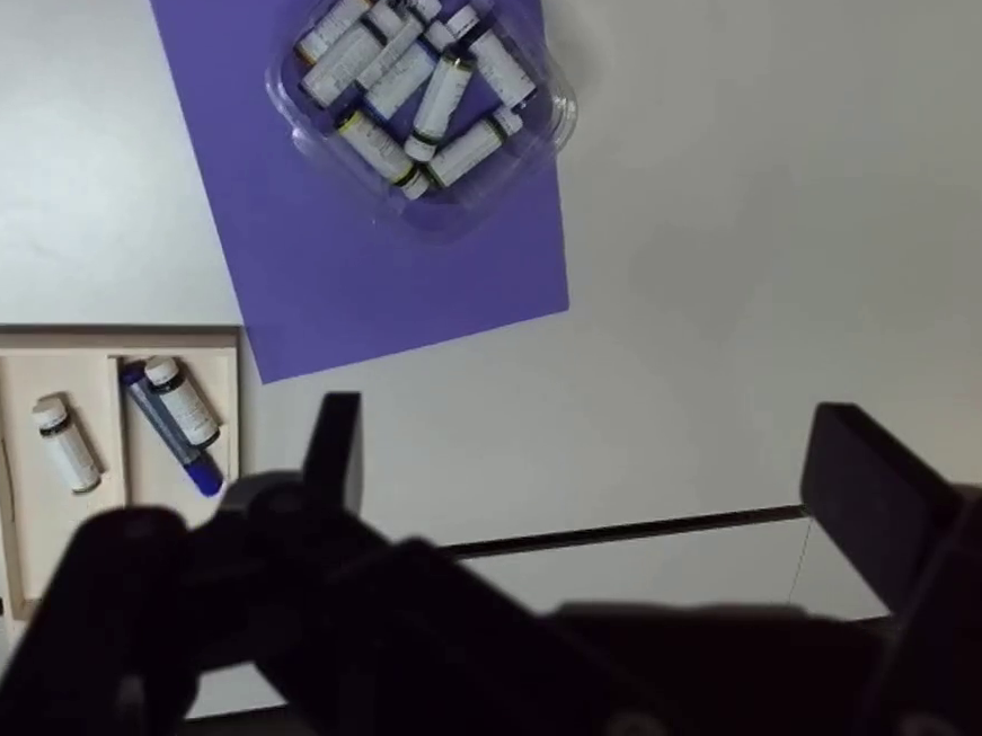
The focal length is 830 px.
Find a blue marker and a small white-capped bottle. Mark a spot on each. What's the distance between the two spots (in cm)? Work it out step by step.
Blue marker: pixel (196, 463), depth ≈ 66.3 cm
Small white-capped bottle: pixel (71, 455), depth ≈ 63.0 cm
Offset in the image plane ≈ 8.7 cm
Depth offset = 66.3 - 63.0 = 3.3 cm
Distance = √(offset in the image plane² + depth offset²) = √(8.7² + 3.3²) = 9.3 cm
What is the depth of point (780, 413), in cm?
79.1
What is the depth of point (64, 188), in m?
0.57
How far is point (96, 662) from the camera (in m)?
0.09
